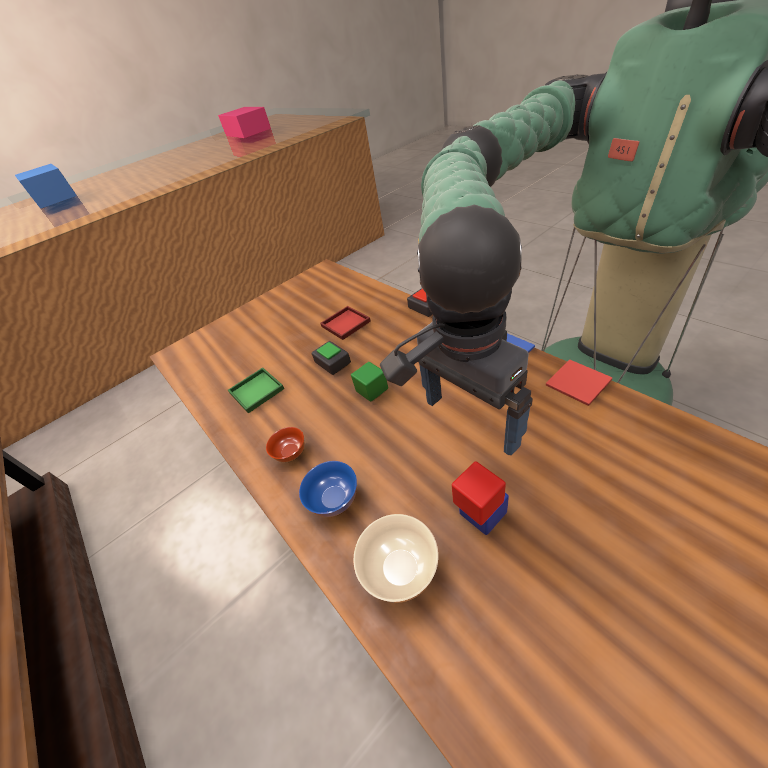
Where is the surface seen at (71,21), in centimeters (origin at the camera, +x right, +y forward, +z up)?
(-225.5, 278.4, 261.5)

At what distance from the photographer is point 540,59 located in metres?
4.22

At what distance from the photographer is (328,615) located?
126.8cm

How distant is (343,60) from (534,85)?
2171 millimetres

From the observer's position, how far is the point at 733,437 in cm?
63.8

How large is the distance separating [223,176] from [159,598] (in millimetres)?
2179

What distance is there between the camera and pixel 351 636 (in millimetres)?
1214

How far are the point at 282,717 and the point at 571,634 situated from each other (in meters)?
1.03

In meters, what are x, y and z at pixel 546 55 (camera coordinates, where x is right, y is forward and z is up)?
(1.752, 4.160, 3.541)

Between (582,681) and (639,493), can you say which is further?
(639,493)

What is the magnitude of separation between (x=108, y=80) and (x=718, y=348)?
14.801 feet

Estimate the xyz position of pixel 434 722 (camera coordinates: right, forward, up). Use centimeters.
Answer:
(5.9, 45.2, -39.6)

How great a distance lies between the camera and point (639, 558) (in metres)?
0.54

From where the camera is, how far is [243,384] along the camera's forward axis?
942 millimetres

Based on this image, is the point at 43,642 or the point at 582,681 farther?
the point at 43,642

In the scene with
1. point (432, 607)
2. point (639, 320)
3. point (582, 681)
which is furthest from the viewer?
point (639, 320)

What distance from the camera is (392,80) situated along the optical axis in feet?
15.16

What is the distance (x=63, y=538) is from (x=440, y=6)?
20.898 feet

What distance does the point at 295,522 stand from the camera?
2.177ft

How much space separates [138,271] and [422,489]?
7.430ft

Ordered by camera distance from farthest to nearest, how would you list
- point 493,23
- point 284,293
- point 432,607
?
point 493,23, point 284,293, point 432,607

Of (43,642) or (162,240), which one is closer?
(43,642)

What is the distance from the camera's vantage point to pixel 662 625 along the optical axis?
48.0cm
